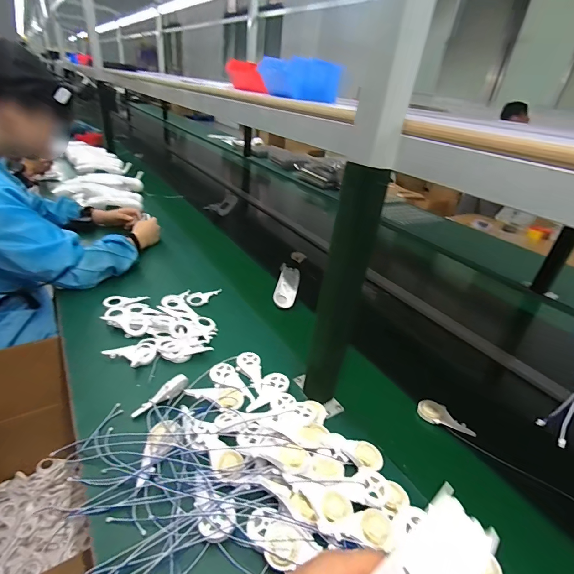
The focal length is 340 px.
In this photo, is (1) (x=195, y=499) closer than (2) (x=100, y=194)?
Yes

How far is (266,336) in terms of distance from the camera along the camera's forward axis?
0.809 metres

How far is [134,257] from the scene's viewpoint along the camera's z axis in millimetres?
924

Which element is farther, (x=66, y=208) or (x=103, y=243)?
(x=66, y=208)

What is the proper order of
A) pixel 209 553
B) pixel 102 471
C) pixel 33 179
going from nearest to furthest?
pixel 209 553
pixel 102 471
pixel 33 179

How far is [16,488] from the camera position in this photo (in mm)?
869

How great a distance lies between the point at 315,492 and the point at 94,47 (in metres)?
2.310

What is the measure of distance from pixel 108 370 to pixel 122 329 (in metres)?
0.347

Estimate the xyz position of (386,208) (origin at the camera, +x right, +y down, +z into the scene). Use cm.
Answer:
(53.2, -42.0, 181.3)

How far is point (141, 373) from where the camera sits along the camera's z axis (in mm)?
617

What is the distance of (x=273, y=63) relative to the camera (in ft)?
2.083

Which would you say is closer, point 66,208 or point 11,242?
point 11,242

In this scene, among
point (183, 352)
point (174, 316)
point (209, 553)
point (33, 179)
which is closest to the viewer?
point (209, 553)

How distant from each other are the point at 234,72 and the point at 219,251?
633mm

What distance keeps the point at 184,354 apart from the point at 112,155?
1961 mm

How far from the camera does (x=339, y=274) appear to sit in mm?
473

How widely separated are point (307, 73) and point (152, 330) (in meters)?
0.586

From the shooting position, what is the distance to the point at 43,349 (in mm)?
837

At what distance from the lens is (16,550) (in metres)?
0.805

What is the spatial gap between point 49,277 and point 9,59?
1.680 ft

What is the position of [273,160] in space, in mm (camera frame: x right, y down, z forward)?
(-99, -957, 2567)

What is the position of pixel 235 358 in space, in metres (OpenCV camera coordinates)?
(-0.098, 0.137, 0.644)

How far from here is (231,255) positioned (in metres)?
1.362
